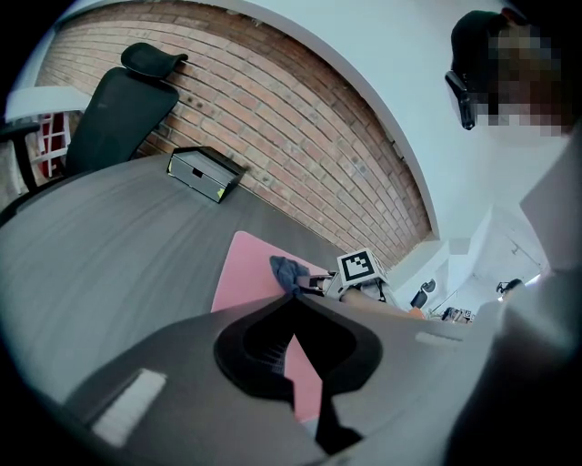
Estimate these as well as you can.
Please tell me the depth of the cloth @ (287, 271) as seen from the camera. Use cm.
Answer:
Close to 33.3 centimeters.
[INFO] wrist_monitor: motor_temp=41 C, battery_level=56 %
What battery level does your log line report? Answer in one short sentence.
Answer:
The battery level is 56 %.
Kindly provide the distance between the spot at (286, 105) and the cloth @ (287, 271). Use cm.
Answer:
63.8 centimeters or so.
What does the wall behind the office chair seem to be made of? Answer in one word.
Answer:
Brick
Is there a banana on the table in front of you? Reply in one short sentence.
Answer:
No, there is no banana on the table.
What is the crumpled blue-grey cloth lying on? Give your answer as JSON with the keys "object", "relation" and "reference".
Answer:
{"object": "blue-grey cloth", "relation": "on", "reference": "pink mat"}
